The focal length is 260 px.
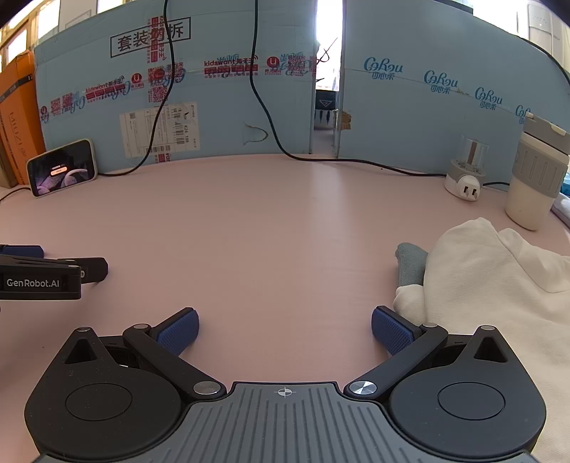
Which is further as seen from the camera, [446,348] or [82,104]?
[82,104]

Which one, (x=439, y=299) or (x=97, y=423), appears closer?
(x=97, y=423)

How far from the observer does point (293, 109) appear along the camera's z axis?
346mm

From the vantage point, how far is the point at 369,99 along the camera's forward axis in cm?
32.0

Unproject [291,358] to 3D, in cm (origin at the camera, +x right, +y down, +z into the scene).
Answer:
(0.3, 6.1, 13.6)

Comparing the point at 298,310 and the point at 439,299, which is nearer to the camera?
the point at 439,299

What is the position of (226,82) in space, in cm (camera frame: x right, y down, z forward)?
(-8.3, -22.6, 31.4)

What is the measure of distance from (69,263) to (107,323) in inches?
2.03

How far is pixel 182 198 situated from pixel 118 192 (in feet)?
0.364

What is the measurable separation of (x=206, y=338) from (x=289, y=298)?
0.059 meters

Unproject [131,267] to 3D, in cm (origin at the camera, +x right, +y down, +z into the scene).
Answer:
(-12.5, 1.8, 19.0)

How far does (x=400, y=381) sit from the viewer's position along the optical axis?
63mm

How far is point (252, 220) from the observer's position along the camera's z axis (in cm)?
24.4

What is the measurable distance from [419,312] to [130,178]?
0.389 metres

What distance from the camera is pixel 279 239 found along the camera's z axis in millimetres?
223

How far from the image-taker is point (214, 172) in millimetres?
335

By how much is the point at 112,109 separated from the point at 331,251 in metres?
0.383

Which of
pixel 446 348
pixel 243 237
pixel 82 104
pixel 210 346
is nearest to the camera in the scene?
pixel 446 348

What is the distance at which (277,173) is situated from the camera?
13.09 inches

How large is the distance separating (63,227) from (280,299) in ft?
0.922

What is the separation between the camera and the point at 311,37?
0.923 ft

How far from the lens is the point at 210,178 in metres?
0.320

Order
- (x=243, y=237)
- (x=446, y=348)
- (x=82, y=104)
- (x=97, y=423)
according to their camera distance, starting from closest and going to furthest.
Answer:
(x=97, y=423) < (x=446, y=348) < (x=243, y=237) < (x=82, y=104)
